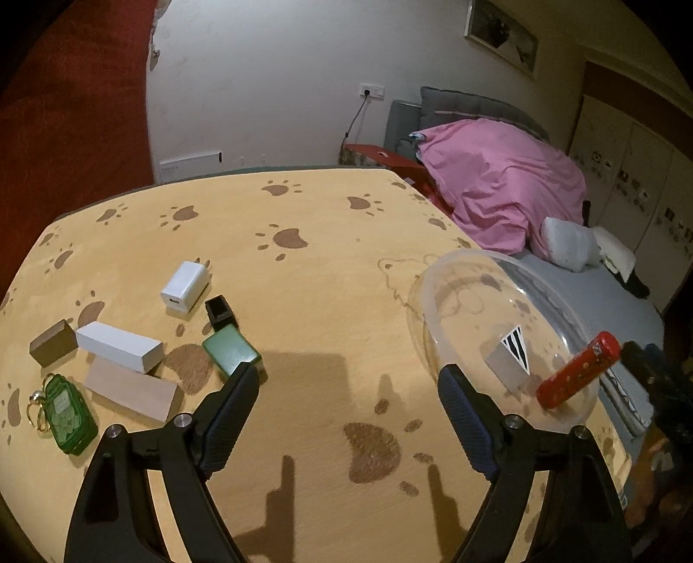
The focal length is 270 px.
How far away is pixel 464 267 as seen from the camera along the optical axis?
30.7cm

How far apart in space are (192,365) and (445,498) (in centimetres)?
20.5

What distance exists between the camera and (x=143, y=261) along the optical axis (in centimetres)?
23.7

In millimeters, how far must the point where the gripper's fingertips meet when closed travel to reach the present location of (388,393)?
74

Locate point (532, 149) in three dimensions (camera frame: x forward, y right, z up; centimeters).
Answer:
(111.1, 108.3, 84.8)

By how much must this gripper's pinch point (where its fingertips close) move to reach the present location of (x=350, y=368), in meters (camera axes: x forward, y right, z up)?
(0.066, 0.002, -0.021)

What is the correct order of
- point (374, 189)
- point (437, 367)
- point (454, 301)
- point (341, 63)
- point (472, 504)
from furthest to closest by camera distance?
point (341, 63), point (374, 189), point (454, 301), point (437, 367), point (472, 504)

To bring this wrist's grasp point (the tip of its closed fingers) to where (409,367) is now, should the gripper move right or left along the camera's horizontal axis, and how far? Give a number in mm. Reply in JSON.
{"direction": "right", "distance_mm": 49}

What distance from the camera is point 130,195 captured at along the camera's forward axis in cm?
33.9

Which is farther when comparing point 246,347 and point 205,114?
point 205,114

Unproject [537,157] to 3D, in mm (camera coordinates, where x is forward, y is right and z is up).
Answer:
(1077, 1070, 768)

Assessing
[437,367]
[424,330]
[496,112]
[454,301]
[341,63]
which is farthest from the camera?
[496,112]

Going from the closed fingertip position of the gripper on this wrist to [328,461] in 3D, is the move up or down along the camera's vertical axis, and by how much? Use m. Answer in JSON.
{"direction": "down", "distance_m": 0.071}

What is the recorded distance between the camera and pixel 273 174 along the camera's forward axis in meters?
0.43

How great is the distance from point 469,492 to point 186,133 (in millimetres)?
1782

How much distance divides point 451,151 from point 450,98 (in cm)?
52.4

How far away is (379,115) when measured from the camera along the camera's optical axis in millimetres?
1498

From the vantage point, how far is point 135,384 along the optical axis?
137 millimetres

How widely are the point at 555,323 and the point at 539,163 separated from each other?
4.432 feet

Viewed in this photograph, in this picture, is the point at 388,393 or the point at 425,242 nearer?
the point at 388,393

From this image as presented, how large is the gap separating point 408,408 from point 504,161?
1265 millimetres

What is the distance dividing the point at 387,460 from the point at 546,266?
128.7 centimetres

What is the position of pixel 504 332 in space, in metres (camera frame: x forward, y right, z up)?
(0.246, 0.165, -0.041)

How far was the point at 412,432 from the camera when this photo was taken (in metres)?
0.17

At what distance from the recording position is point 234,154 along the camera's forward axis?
4.451 feet

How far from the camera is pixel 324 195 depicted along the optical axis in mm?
391

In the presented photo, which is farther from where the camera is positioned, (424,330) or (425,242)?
(425,242)
